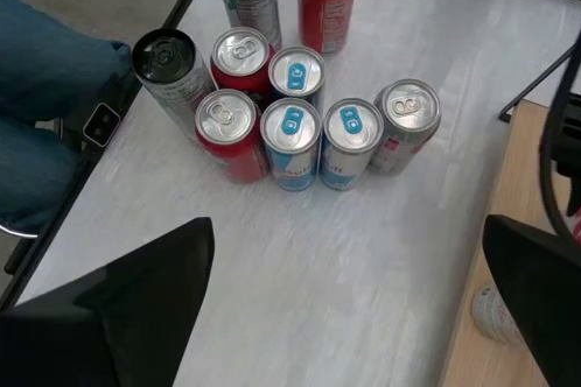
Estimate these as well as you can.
Q1. If this photo were mirrored horizontally, would the red can @ <323, 23> appear to the left or right of the black-topped can @ <170, 70>?
A1. Left

Q2. With pixel x growing to the right, is the black-topped can @ <170, 70>'s x-coordinate smaller or larger than the gripper's in the camera image?
A2. Smaller

